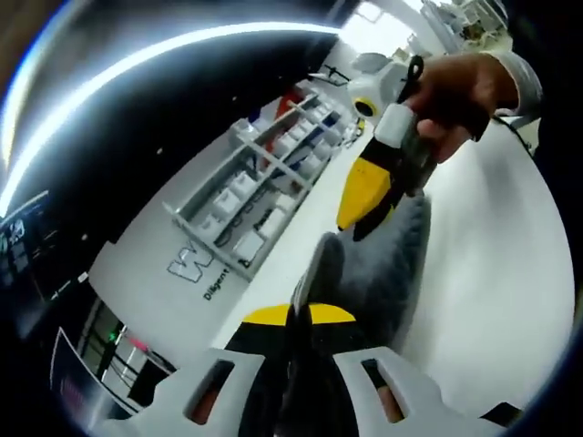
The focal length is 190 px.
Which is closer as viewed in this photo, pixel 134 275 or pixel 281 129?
pixel 134 275

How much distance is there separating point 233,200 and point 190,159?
1524 millimetres

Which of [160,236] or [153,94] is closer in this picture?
[153,94]

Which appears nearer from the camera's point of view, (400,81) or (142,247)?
(400,81)

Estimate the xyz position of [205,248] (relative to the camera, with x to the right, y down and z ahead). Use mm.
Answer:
(-1286, 437, 2554)

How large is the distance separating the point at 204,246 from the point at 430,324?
2.847 metres

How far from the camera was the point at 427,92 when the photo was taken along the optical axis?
9.7 cm

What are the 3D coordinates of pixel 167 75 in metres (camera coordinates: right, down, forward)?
(-1.494, -1.671, 1.410)

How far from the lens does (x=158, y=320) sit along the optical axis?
5.999 ft

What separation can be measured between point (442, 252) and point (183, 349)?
2892 mm

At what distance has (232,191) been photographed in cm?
237.9

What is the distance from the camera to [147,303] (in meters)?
1.840

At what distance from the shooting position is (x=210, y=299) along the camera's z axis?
7.632 feet

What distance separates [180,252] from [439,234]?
2.884m

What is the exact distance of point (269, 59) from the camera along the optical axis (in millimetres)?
2770

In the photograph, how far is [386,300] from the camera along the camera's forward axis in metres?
0.144

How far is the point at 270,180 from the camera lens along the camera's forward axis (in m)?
3.224
